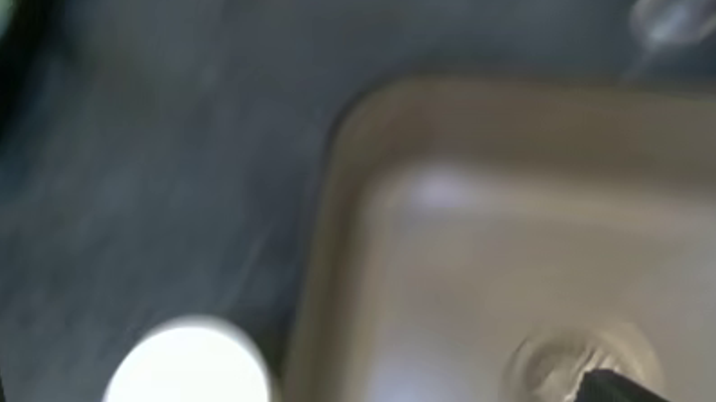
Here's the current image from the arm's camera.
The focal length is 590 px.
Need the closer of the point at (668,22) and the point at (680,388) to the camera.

the point at (680,388)

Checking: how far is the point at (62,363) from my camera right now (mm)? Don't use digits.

three hundred forty-eight millimetres

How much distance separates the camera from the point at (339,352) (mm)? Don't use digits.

three hundred forty-five millimetres

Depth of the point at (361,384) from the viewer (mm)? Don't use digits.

three hundred forty-one millimetres

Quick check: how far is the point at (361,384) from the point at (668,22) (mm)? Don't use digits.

two hundred ninety-three millimetres

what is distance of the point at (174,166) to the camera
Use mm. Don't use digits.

three hundred eighty-one millimetres

